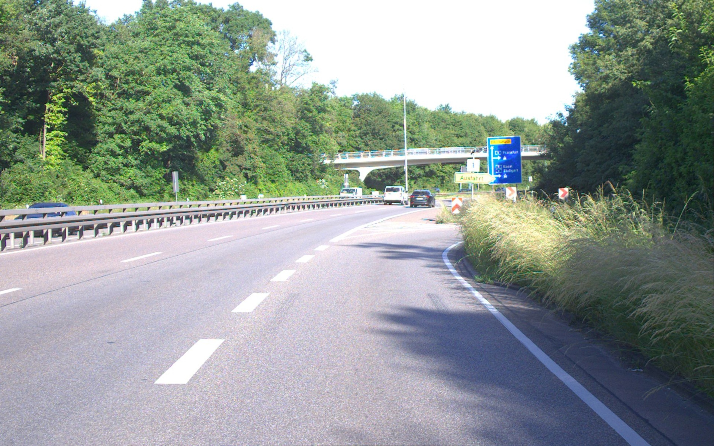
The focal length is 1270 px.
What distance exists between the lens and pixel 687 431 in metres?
8.28

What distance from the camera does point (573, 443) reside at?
25.5 feet

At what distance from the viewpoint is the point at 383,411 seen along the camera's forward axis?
8867mm

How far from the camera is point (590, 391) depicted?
994 cm

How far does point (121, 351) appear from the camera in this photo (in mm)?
12025

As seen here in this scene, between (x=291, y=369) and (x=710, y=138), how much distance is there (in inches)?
678

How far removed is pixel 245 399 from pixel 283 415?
64 cm

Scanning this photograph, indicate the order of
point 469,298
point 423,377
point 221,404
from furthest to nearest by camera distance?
point 469,298 > point 423,377 > point 221,404

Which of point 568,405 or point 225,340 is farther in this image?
point 225,340

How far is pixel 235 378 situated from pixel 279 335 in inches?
124

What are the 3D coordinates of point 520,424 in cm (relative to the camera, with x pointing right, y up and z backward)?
(109, -136, -843)

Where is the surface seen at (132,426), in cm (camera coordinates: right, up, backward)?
(-144, -134, -826)

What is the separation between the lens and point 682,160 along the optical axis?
1091 inches

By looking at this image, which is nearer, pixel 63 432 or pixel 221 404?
pixel 63 432

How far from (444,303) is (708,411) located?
8.43m

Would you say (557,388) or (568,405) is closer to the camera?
(568,405)

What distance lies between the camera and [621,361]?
11.9 m

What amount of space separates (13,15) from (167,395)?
73.0m

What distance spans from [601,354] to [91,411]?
5.42 m

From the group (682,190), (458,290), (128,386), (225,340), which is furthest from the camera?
(682,190)

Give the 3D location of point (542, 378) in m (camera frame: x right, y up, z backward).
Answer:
(1.55, -1.31, -10.51)

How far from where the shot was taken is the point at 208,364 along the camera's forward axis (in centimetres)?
1111

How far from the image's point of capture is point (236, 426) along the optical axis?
8307mm
